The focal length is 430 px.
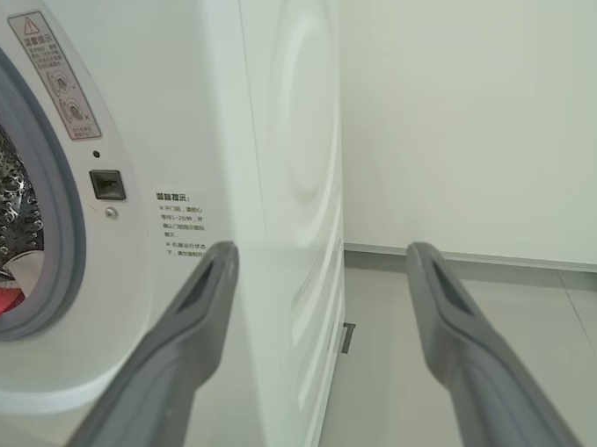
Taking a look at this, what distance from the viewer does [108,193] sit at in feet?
0.978

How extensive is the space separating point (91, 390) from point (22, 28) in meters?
0.297

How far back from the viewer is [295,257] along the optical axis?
429mm

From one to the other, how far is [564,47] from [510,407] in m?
0.836

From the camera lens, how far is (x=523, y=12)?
71.6 centimetres

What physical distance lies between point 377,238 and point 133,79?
0.758 m

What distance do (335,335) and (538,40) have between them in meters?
0.602

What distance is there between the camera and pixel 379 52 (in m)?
0.792

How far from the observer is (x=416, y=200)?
889 mm

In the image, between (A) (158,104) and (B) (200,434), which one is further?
(B) (200,434)

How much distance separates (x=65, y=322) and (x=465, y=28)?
742 millimetres

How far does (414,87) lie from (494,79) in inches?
5.40

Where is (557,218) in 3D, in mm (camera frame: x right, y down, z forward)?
(503, -11, 837)

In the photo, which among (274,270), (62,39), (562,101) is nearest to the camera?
(62,39)

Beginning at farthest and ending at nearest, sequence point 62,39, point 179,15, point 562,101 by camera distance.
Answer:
point 562,101, point 62,39, point 179,15

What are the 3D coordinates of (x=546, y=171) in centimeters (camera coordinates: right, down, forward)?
(46.1, -9.8, 80.9)

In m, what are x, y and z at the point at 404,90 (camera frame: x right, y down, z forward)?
(0.191, -0.246, 0.807)

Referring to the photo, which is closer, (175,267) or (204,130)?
(204,130)

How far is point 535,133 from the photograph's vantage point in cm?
78.5

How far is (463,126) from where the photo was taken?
810 millimetres

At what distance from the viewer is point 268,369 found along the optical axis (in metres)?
0.347

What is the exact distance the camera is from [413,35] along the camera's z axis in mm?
768

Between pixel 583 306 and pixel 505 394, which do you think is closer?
pixel 505 394
